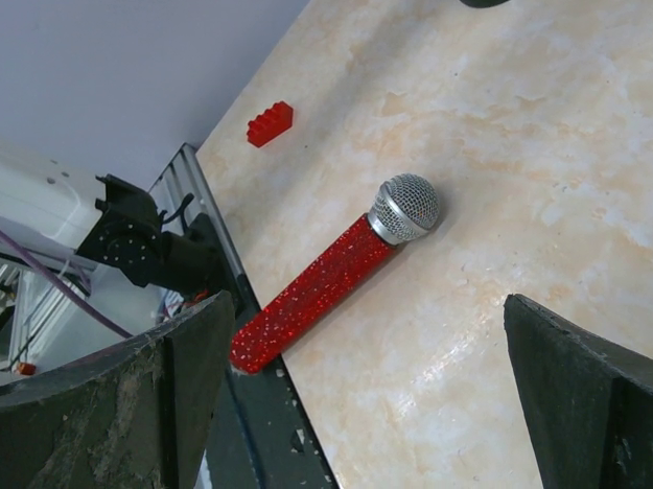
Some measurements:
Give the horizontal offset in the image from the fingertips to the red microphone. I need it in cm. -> left: 3.3
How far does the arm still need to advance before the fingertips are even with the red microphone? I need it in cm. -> 13.5
